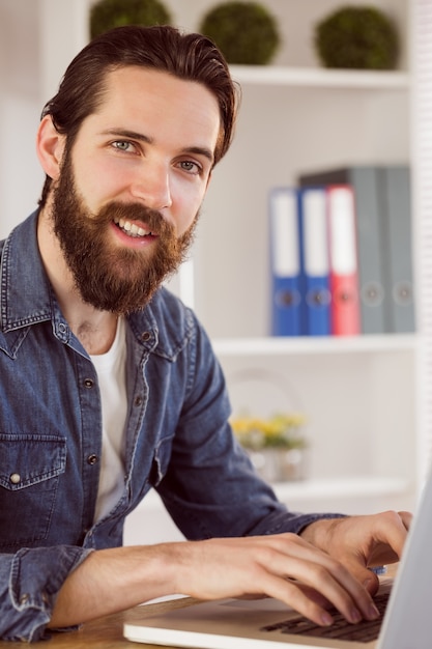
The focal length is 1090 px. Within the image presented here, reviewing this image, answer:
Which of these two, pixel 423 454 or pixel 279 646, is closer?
pixel 279 646

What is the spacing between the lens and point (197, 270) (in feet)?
10.3

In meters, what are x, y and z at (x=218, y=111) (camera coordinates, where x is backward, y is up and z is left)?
(-1.65, 0.32, 0.00)

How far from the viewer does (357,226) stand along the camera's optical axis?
115 inches

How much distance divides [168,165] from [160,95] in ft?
0.33

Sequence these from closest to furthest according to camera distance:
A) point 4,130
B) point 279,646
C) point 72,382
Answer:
point 279,646 → point 72,382 → point 4,130

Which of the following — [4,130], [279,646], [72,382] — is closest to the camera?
[279,646]

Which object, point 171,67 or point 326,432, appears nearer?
point 171,67

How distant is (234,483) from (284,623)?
67cm

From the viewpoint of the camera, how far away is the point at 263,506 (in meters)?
1.68

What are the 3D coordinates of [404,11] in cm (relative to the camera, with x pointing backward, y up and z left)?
(-306, 87, -53)

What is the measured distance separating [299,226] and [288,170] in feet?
1.26

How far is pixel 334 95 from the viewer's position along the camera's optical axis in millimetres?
3188

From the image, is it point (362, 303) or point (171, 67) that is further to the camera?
point (362, 303)

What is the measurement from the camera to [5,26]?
9.43 ft

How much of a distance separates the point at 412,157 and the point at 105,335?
166cm

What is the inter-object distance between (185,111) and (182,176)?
9 cm

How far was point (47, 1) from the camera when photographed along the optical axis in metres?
2.73

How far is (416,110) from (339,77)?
246 mm

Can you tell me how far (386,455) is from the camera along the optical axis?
3.16 meters

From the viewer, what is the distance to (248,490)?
67.0 inches

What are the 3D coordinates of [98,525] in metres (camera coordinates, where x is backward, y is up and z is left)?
(-1.54, -0.28, 0.16)

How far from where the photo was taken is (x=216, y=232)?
3152mm
